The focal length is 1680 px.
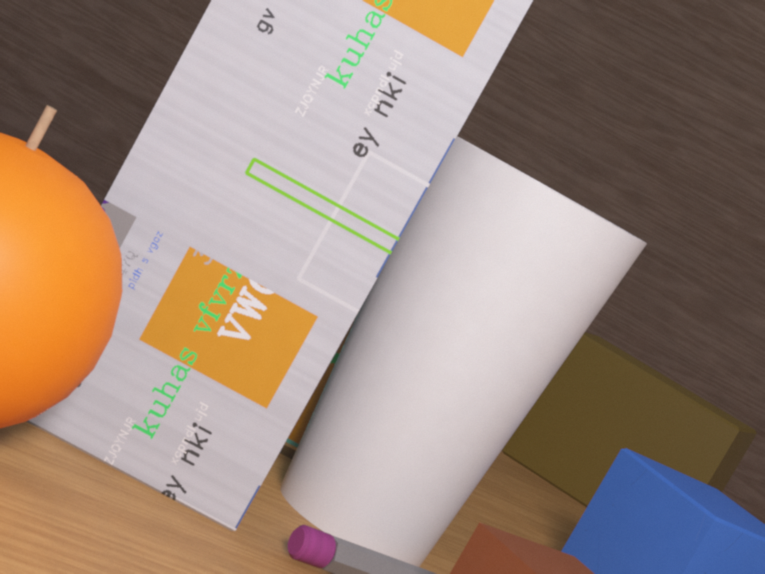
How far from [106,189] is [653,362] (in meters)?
1.084

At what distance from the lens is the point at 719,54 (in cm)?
295.7

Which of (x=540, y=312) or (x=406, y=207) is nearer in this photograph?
(x=406, y=207)

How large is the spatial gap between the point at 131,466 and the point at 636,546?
7.76 inches

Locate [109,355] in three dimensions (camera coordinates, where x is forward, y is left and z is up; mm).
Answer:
(417, 68, -17)

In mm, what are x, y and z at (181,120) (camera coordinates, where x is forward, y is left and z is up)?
(409, 49, 41)

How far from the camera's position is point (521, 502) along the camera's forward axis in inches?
26.03

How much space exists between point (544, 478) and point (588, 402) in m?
0.039

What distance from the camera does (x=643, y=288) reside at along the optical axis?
117.48 inches

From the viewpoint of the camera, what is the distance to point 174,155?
410 mm

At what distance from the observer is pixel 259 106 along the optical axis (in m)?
0.409

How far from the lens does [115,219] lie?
0.412 m

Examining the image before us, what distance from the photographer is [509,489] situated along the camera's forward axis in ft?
2.208

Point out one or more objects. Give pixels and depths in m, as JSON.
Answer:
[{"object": "cup", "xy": [451, 352], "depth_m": 0.456}]

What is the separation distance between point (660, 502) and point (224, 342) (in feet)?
0.629

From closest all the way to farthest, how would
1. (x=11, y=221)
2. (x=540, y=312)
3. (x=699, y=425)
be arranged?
(x=11, y=221)
(x=540, y=312)
(x=699, y=425)

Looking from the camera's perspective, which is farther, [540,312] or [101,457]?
[540,312]

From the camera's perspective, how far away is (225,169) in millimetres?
411
